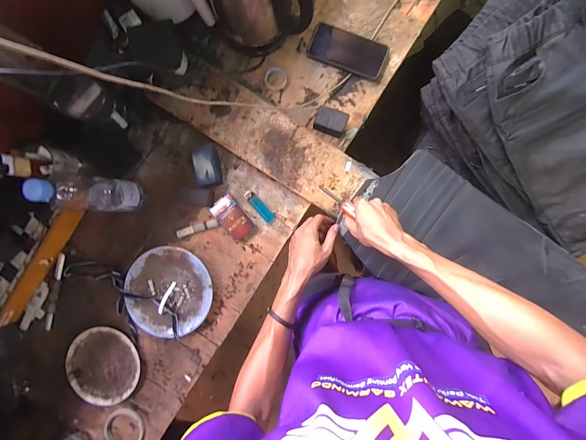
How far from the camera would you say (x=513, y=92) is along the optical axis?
534 millimetres

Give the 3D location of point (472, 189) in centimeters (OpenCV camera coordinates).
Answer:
(35.2, -6.0, 54.6)

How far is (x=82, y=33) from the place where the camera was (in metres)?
0.547

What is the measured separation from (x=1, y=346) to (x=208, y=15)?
2.743 feet

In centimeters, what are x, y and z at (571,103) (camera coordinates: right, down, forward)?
(53.8, -22.5, 53.5)

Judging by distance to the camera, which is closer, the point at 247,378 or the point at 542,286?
the point at 247,378

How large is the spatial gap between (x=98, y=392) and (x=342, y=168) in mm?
740

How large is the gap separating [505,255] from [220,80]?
2.221 feet

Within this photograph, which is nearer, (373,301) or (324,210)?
(373,301)

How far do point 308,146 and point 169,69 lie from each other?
0.329 meters

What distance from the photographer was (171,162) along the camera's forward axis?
0.615m

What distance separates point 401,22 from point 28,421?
48.82 inches

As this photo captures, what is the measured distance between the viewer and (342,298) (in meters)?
0.468

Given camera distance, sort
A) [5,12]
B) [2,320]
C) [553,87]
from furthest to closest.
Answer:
[2,320] > [553,87] > [5,12]

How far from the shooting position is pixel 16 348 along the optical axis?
62.4 centimetres

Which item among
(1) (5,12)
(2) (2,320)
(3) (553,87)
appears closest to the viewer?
(1) (5,12)

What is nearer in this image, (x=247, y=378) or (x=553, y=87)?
(x=247, y=378)

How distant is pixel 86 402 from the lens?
24.82 inches

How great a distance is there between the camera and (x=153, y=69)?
1.826 ft

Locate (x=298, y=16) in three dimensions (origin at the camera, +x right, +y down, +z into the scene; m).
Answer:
(0.011, -0.365, 0.497)

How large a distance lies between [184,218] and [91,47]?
1.290ft

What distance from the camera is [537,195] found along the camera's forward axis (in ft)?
2.050

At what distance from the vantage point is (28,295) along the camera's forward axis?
634 mm
